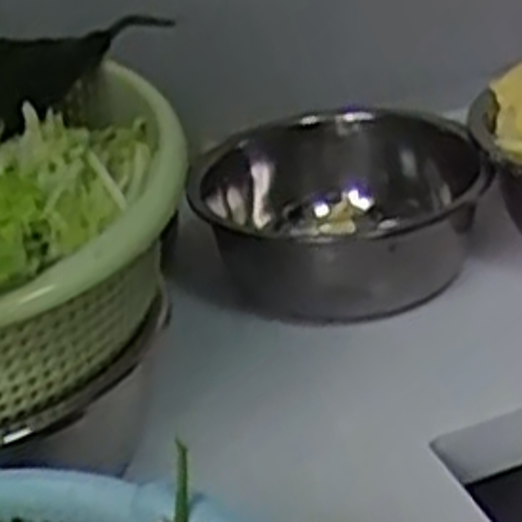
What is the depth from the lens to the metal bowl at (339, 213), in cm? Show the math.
Edges: (186, 183), (491, 183)
True size parallel to the image plane ≈ 21.2 cm
Apparent size = 491 - 186 = 305 px
Focal length ≈ 1220 px
Depth = focal length × true size / apparent size = 1220 × 21.2 / 305 = 84.8 cm
